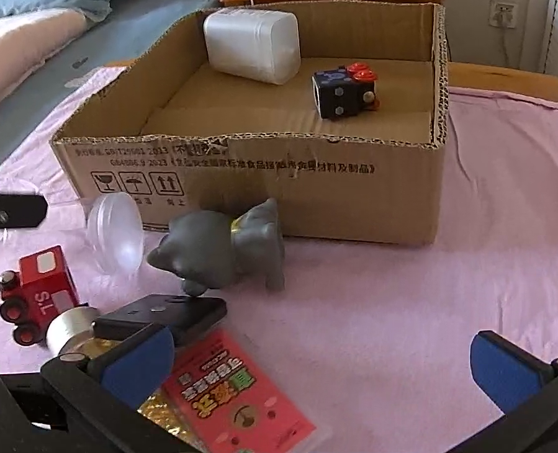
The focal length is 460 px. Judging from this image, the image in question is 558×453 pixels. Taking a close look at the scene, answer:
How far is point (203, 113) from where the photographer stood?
38.6cm

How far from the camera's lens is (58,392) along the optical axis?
7.3cm

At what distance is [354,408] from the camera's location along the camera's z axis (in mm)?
208

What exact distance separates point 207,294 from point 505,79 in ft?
1.154

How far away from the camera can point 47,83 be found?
771mm

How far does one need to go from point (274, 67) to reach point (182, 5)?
68.6cm

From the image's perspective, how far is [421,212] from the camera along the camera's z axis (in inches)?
9.73

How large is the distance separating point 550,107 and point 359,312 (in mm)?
277

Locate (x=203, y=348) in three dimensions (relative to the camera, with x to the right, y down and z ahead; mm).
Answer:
(-40, 63, 233)

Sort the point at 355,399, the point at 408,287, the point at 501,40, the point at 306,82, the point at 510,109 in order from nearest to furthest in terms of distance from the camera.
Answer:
the point at 355,399 → the point at 408,287 → the point at 510,109 → the point at 306,82 → the point at 501,40

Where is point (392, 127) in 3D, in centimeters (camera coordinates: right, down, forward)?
(8.3, -7.3, 32.9)

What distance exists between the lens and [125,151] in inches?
10.55

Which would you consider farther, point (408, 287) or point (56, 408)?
point (408, 287)

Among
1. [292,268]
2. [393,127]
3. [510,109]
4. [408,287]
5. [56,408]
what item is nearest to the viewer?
[56,408]

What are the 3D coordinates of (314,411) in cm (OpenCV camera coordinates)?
(1.6, 8.9, 21.1)

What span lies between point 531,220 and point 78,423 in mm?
285

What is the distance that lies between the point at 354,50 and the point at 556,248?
0.280 m

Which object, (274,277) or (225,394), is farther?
(274,277)

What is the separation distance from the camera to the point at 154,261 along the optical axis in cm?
24.6

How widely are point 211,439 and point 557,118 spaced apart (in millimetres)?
367

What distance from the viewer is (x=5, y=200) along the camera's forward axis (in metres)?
0.195

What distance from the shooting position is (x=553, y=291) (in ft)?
0.755

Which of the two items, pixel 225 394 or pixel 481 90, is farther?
pixel 481 90
